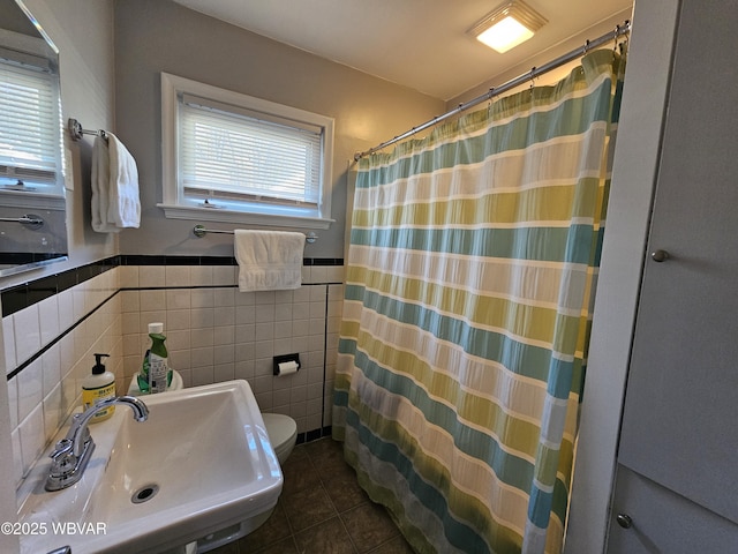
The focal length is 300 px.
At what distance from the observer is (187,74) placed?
4.84ft

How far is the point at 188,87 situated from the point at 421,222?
130cm

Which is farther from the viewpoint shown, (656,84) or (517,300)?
(517,300)

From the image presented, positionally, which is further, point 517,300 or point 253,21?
point 253,21

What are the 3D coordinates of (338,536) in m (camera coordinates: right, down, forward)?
(-0.14, 1.23, 1.44)

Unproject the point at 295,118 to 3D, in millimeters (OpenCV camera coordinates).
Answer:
(-419, -907, 1732)

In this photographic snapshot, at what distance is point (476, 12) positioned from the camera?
4.42ft

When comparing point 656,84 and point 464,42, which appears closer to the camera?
point 656,84

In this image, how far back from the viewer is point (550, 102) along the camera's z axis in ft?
3.00

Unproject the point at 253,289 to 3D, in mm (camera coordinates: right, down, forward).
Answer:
(-630, 66, 1646)

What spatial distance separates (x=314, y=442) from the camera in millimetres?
2029

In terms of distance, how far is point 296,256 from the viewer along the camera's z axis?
1.74 metres

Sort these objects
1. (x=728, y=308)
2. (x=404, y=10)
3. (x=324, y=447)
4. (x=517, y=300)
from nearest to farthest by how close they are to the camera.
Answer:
(x=728, y=308) < (x=517, y=300) < (x=404, y=10) < (x=324, y=447)

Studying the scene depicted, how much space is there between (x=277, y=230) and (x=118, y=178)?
0.80 meters

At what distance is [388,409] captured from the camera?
1.60m

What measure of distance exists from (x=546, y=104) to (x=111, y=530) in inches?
59.2

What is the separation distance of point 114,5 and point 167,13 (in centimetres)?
20

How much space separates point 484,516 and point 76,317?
1.49m

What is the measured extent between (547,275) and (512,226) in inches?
8.2

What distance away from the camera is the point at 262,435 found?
0.91 m

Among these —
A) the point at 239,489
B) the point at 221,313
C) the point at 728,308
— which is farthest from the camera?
the point at 221,313

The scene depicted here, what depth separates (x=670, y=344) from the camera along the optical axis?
0.66 meters

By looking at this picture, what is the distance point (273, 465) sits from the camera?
0.80 meters
